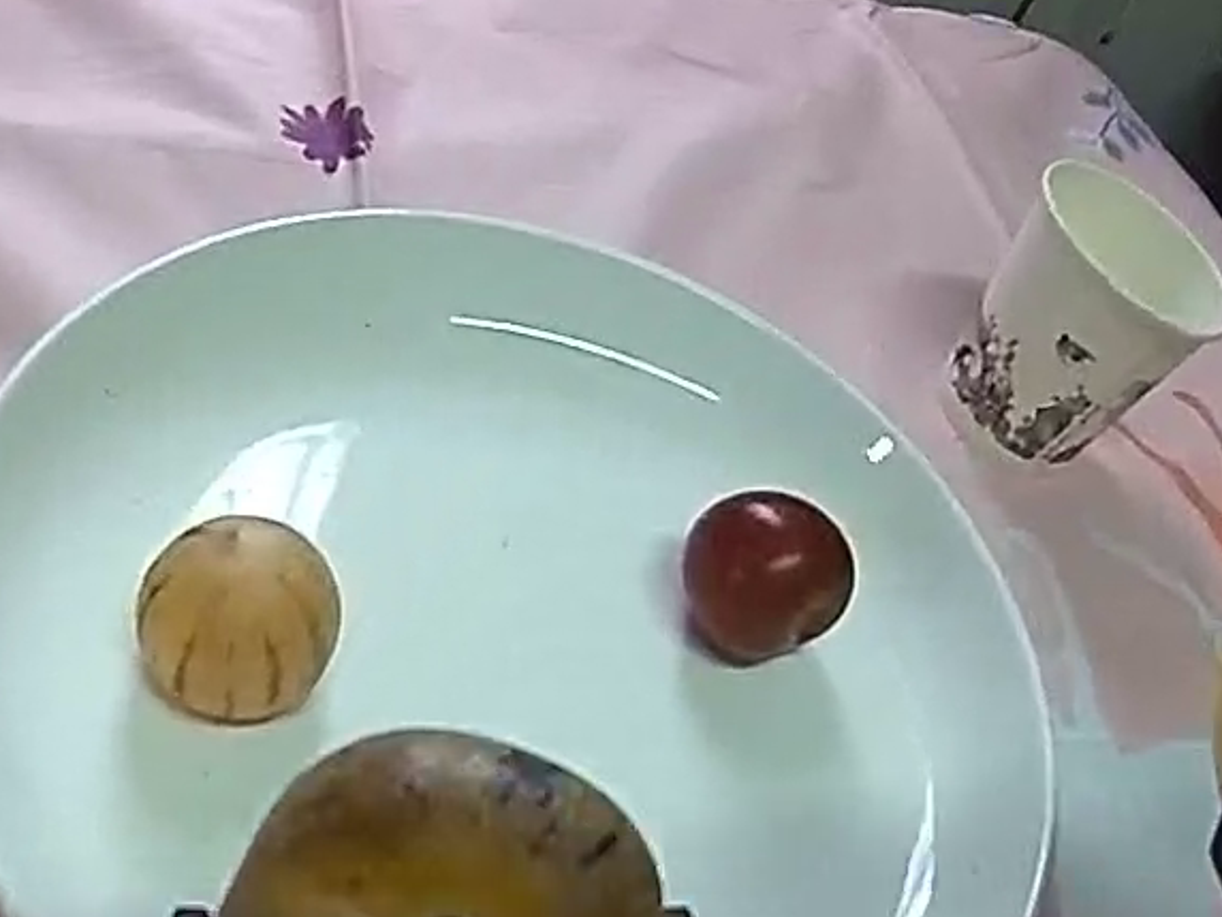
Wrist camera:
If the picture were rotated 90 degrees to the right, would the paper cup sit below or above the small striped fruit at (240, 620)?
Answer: below
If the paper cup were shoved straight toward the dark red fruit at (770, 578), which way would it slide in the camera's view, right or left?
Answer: left
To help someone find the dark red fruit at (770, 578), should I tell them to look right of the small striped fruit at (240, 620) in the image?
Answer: yes
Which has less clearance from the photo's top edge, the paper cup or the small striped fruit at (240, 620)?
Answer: the paper cup
